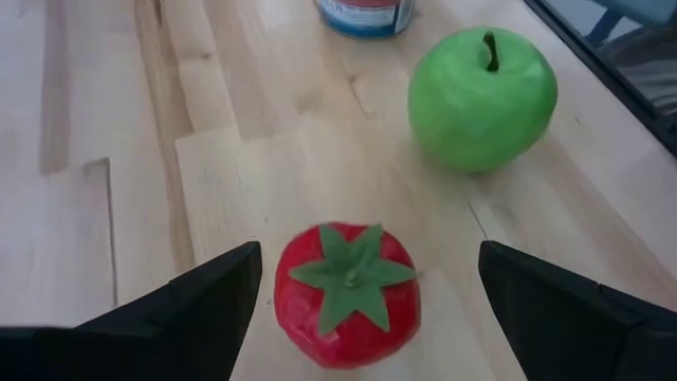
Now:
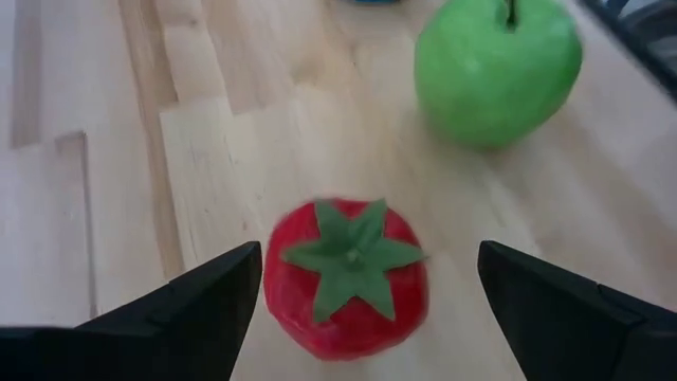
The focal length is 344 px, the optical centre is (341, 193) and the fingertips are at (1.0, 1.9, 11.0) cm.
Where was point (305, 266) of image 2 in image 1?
[311, 284]
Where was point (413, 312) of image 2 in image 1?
[405, 325]
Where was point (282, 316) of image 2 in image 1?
[291, 329]
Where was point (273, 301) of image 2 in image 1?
[282, 314]
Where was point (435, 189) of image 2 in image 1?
[429, 212]
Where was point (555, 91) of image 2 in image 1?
[534, 126]
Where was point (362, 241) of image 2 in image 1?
[361, 262]
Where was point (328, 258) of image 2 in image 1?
[331, 277]
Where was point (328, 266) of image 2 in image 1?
[331, 284]
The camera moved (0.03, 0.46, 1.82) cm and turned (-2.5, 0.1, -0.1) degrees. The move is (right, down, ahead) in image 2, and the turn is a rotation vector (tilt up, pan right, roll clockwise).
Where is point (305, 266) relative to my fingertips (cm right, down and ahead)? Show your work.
Match in image 1: (311, 284)
Lens distortion: small
Without the rotation = (311, 284) rotated by (2.5, -0.1, 0.1) degrees = (311, 268)
Parallax in x = 311 - 305 = 6 px, too small to triangulate
Depth by eye ~ 11.5 cm
Right of the camera = (x - centre x) * depth / focal length = (305 - 341) * 11.5 / 344 = -1.2 cm
Down from the camera = (y - centre y) * depth / focal length = (266 - 193) * 11.5 / 344 = 2.4 cm
From the fingertips = (right, down, depth) - fingertips = (-1.2, 2.4, 11.5) - (1.0, 1.9, 11.0) = (-2.2, 0.5, 0.5) cm
Is that point where the fingertips would close? maybe
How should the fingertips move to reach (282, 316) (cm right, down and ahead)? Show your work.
Match in image 1: (291, 329)
Lens distortion: small
Without the rotation = (291, 329) rotated by (2.5, -0.1, 0.1) degrees = (291, 312)
Parallax in x = 291 - 282 = 9 px, too small to triangulate
Depth by eye ~ 11.7 cm
Right of the camera = (x - centre x) * depth / focal length = (282 - 341) * 11.7 / 344 = -2.0 cm
Down from the camera = (y - centre y) * depth / focal length = (316 - 193) * 11.7 / 344 = 4.2 cm
From the fingertips = (right, down, depth) - fingertips = (-2.0, 4.2, 11.7) - (1.0, 1.9, 11.0) = (-3.0, 2.3, 0.7) cm
Is that point where the fingertips would close? no
